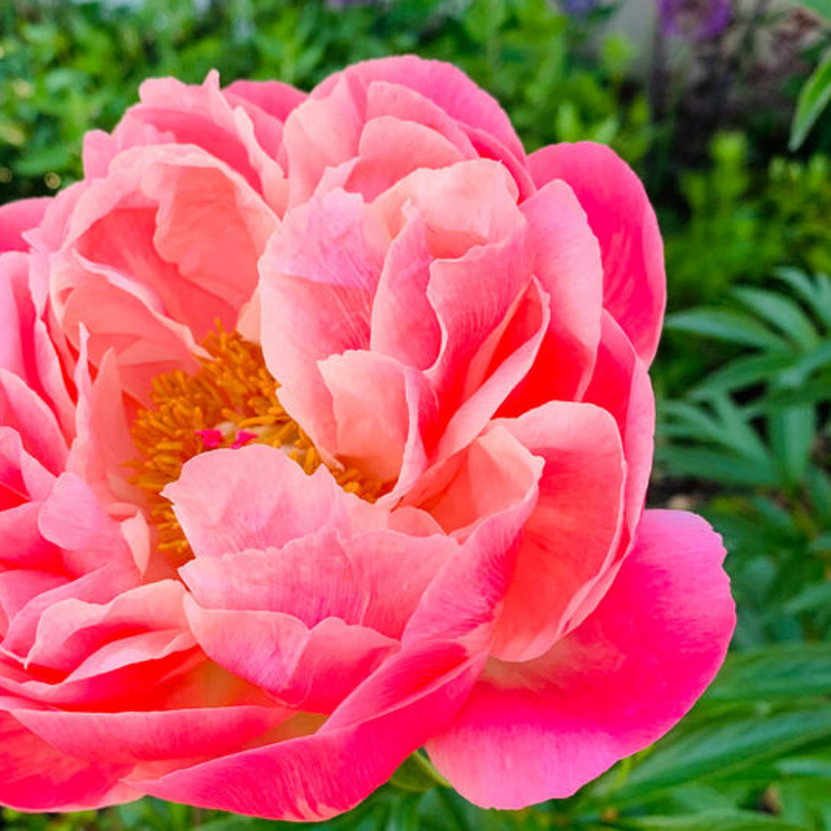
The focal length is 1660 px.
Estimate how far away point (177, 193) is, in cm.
35.0
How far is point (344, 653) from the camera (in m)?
0.285
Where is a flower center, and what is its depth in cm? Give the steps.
Location: (217, 427)
Opposite edges: (134, 439), (286, 414)
Apparent span = √((286 − 134)² + (439 − 414)²) = 154 px
Physical span ≈ 3.3 cm
Distance = focal length × physical span ÷ apparent span = 1660 × 3.3 ÷ 154 = 35.6 cm
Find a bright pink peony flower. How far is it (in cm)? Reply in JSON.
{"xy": [292, 467], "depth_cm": 29.3}
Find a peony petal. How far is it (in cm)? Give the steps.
Location: (599, 675)
Opposite edges: (468, 799), (723, 554)
Apparent span = √((723 − 468)² + (799 − 554)²) = 354 px
Physical span ≈ 6.3 cm
Distance = focal length × physical span ÷ apparent span = 1660 × 6.3 ÷ 354 = 29.5 cm
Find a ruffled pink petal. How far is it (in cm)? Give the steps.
Location: (374, 701)
Opposite edges: (228, 810), (529, 506)
Apparent span = √((529 − 228)² + (810 − 506)²) = 428 px
Physical span ≈ 7.3 cm
Distance = focal length × physical span ÷ apparent span = 1660 × 7.3 ÷ 428 = 28.3 cm
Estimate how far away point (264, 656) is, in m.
0.288
